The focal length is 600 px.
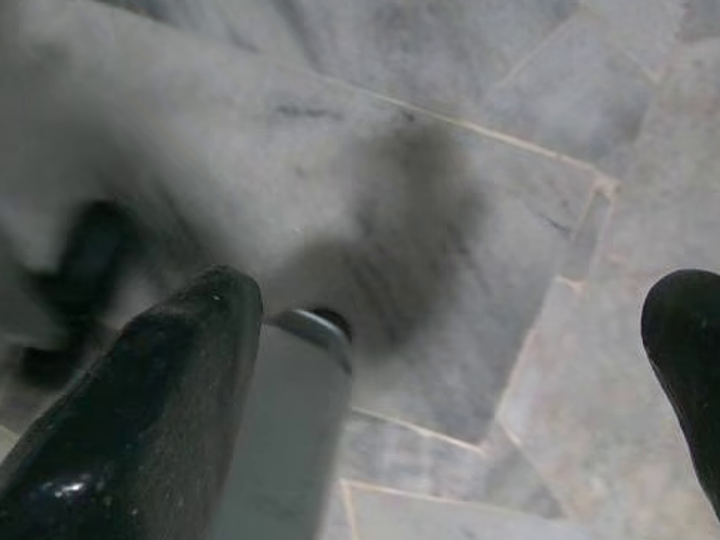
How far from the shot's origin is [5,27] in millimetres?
639

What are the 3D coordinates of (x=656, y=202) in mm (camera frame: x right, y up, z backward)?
(317, 72, -625)

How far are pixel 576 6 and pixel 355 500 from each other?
57.3cm

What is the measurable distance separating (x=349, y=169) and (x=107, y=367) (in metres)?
0.574

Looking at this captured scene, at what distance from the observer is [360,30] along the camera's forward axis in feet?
2.061

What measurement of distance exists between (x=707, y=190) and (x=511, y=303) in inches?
9.66

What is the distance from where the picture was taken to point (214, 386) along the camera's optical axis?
7.9 cm

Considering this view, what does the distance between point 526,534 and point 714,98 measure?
510 millimetres

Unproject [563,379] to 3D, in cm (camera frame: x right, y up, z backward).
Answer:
(21.6, -11.6, -63.1)

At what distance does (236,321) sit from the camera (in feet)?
0.296

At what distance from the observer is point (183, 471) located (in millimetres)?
70

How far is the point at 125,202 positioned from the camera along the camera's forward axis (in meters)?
0.635

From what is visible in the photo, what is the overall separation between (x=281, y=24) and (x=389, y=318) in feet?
1.071

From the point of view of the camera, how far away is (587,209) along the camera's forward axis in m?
0.626

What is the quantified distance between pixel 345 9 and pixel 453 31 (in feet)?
0.381

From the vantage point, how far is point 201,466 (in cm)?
7.6

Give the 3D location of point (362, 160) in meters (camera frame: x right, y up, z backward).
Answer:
(0.003, 0.114, -0.630)

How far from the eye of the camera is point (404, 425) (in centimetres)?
63.5
